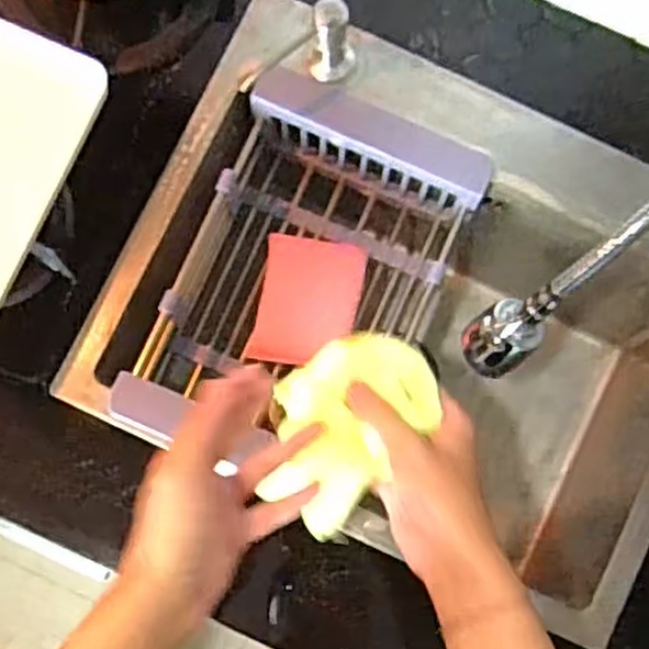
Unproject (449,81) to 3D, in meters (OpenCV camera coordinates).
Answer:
(0.107, -0.199, 0.716)

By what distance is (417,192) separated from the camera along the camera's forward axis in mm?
736

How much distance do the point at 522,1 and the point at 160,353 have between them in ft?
1.437

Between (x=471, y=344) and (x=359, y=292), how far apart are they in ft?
0.503

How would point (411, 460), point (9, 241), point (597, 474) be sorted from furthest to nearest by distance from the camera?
1. point (597, 474)
2. point (9, 241)
3. point (411, 460)

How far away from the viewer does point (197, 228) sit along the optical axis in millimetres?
672

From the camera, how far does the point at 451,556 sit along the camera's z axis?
0.442 m

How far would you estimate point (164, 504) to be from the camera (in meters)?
0.408

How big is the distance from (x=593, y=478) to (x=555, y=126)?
0.347 metres

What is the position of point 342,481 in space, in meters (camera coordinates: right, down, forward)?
(0.012, 0.104, 0.502)

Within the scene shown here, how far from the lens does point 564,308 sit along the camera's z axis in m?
0.816

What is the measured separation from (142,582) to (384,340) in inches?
8.73

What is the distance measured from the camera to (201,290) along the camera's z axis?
0.712 metres

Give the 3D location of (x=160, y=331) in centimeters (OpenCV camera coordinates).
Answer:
(-13.4, 1.0, 65.5)

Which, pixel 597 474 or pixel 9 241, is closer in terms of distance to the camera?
pixel 9 241

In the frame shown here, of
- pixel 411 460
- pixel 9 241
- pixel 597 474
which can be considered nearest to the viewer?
pixel 411 460

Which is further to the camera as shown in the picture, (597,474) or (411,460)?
(597,474)

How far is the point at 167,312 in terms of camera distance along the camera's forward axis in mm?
657

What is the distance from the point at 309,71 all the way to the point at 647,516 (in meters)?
0.457

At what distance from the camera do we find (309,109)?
0.722m

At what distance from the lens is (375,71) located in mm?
715

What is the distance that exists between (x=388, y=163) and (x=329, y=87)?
3.10 inches
